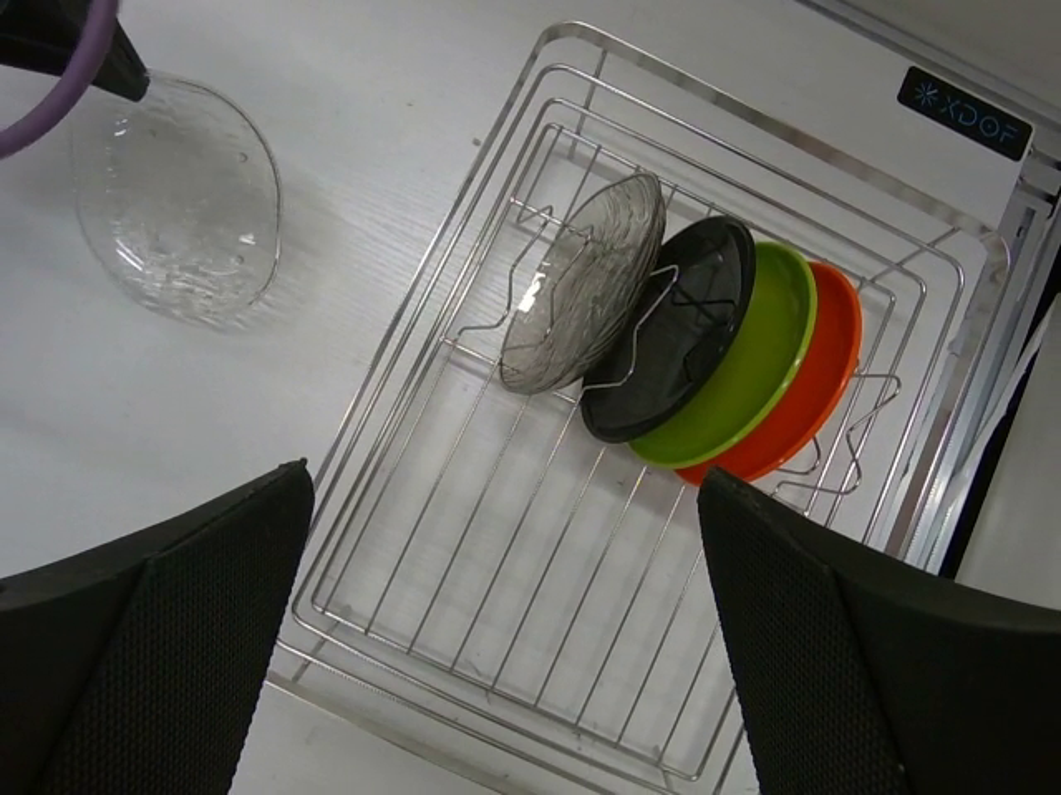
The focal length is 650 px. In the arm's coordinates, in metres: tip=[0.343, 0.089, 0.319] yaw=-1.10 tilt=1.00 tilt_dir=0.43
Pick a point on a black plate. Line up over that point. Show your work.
Black plate: at (680, 323)
Going straight down, the gripper lands at: (491, 478)
Offset right in the picture ~ 0.105 m
Offset up in the picture ~ 0.089 m
Picture right, in the arm's axes = (cos(yaw), sin(yaw)) = (cos(-1.10), sin(-1.10)) = (0.454, -0.891)
Picture up, in the arm's axes = (-sin(yaw), cos(yaw)) = (0.891, 0.454)
Move = offset right * picture right + offset up * picture up = 0.105 * (0.454, -0.891) + 0.089 * (0.891, 0.454) = (0.127, -0.053) m
Target = tip + move = (0.343, 0.089) + (0.127, -0.053) = (0.470, 0.036) m
Length of the move = sqrt(0.127**2 + (-0.053)**2) = 0.138 m
Lined up to begin with (within 0.02 m)? 0.138 >= 0.02, so no
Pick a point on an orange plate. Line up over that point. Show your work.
Orange plate: at (829, 365)
Going straight down, the gripper lands at: (491, 478)
Offset right in the picture ~ 0.170 m
Offset up in the picture ~ 0.059 m
Picture right, in the arm's axes = (cos(yaw), sin(yaw)) = (cos(-1.10), sin(-1.10)) = (0.454, -0.891)
Picture up, in the arm's axes = (-sin(yaw), cos(yaw)) = (0.891, 0.454)
Move = offset right * picture right + offset up * picture up = 0.170 * (0.454, -0.891) + 0.059 * (0.891, 0.454) = (0.130, -0.125) m
Target = tip + move = (0.343, 0.089) + (0.130, -0.125) = (0.473, -0.036) m
Length of the move = sqrt(0.130**2 + (-0.125)**2) = 0.180 m
Lined up to begin with (within 0.02 m)? 0.180 >= 0.02, so no
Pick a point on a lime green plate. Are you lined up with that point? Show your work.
Lime green plate: at (746, 373)
Going straight down, the gripper lands at: (491, 478)
Offset right in the picture ~ 0.135 m
Offset up in the picture ~ 0.057 m
Picture right, in the arm's axes = (cos(yaw), sin(yaw)) = (cos(-1.10), sin(-1.10)) = (0.454, -0.891)
Picture up, in the arm's axes = (-sin(yaw), cos(yaw)) = (0.891, 0.454)
Move = offset right * picture right + offset up * picture up = 0.135 * (0.454, -0.891) + 0.057 * (0.891, 0.454) = (0.112, -0.094) m
Target = tip + move = (0.343, 0.089) + (0.112, -0.094) = (0.455, -0.005) m
Length of the move = sqrt(0.112**2 + (-0.094)**2) = 0.146 m
Lined up (within 0.02 m)? 0.146 >= 0.02, so no
